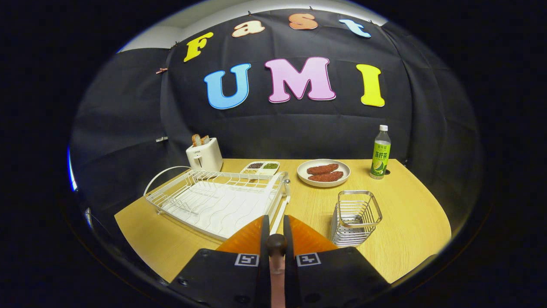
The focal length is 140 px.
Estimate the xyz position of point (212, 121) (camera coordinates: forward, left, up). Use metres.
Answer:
(0.783, 0.372, 0.228)

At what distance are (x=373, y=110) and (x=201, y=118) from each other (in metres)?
1.006

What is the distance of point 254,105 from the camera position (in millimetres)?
698

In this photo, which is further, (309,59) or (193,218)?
(309,59)

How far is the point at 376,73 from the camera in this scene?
1.636 feet

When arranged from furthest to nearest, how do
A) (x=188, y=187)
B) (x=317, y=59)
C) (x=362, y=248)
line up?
(x=317, y=59) → (x=188, y=187) → (x=362, y=248)

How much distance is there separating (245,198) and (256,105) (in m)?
0.533

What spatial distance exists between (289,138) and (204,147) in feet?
1.356

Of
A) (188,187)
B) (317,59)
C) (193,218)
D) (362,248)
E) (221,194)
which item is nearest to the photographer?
(362,248)

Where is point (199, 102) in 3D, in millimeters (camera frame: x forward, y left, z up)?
(754, 473, 382)

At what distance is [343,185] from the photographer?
41.3cm

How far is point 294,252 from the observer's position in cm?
7.3

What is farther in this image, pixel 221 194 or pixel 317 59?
pixel 317 59

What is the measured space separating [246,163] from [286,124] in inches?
11.77

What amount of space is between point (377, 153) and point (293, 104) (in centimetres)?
46.4

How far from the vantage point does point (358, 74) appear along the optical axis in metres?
0.531

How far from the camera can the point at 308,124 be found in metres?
0.676

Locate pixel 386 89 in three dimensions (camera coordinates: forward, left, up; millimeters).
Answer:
(520, -630, 430)

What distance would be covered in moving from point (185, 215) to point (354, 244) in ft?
1.432

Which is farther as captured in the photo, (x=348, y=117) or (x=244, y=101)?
(x=244, y=101)

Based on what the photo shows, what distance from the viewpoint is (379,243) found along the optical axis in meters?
0.161

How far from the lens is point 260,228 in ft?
0.361

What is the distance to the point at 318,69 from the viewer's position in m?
0.567
